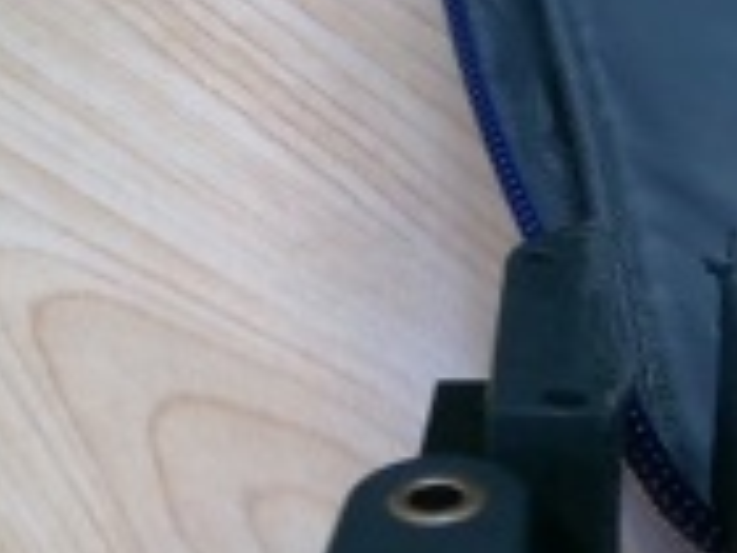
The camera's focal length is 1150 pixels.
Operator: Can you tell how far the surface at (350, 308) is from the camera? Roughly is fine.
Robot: 175 mm
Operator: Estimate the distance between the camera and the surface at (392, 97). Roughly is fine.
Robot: 203 mm
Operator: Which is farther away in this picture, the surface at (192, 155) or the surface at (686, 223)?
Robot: The surface at (192, 155)
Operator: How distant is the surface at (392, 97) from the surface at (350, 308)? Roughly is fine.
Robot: 46 mm
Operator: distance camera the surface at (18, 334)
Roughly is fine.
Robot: 182 mm
